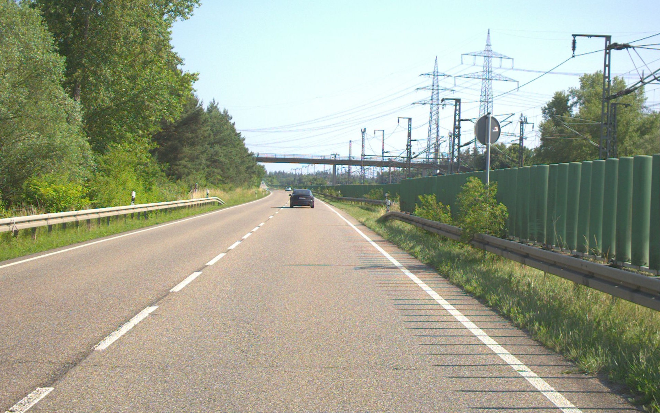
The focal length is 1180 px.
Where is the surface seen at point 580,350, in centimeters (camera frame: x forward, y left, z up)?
(1080, -232, -135)

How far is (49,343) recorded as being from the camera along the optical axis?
11.3 metres

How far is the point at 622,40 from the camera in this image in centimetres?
4868

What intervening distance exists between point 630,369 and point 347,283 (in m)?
9.51

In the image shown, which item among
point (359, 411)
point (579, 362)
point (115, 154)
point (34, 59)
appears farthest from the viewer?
point (115, 154)

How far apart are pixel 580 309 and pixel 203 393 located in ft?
20.3

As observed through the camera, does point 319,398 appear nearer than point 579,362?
Yes

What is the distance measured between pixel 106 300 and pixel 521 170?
27.8ft

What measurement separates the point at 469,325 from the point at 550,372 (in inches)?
135

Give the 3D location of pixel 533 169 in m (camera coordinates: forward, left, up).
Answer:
(19.46, -3.40, 0.54)

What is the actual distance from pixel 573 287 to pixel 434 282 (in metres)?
3.54

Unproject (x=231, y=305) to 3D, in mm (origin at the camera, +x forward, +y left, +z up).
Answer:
(15189, 1244, -1315)

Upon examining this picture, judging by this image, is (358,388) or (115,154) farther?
(115,154)

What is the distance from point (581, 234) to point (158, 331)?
6483 mm

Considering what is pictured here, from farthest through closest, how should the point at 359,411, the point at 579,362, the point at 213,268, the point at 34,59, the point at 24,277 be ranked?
the point at 34,59, the point at 213,268, the point at 24,277, the point at 579,362, the point at 359,411

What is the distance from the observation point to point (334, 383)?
9.22m

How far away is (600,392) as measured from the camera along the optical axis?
8929 millimetres

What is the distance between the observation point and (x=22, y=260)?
77.2 ft

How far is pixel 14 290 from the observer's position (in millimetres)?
16876

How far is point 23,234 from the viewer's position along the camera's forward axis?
29.6m

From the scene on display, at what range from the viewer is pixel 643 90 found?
48021 mm

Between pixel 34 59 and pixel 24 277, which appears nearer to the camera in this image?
pixel 24 277

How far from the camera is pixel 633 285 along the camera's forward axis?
1223cm
